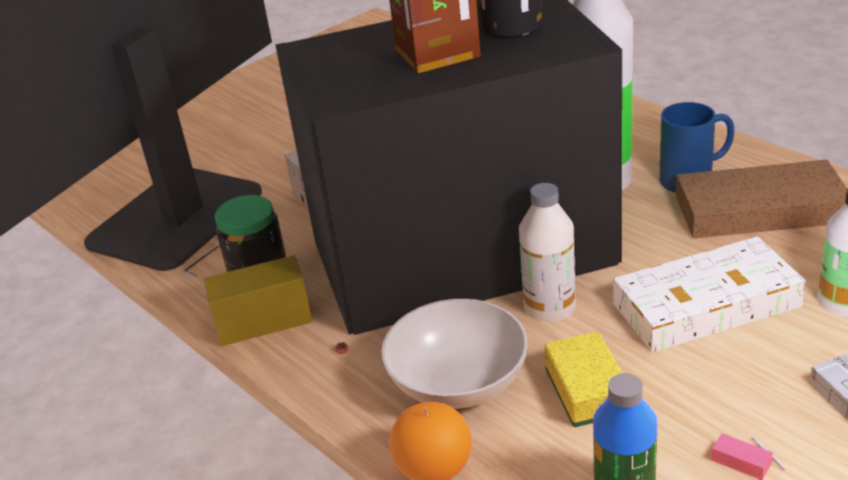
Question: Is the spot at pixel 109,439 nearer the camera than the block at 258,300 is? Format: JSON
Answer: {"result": false}

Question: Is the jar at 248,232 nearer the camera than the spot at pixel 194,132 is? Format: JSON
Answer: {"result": true}

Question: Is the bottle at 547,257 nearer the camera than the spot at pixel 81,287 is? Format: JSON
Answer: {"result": true}

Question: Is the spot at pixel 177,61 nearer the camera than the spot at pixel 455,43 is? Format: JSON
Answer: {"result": false}

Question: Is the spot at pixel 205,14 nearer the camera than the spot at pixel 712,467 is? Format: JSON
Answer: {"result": false}

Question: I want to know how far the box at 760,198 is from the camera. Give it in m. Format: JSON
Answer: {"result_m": 1.31}

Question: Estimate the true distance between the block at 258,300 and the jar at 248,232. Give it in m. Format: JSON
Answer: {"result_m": 0.10}

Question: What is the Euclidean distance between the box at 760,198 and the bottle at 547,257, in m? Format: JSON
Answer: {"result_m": 0.33}

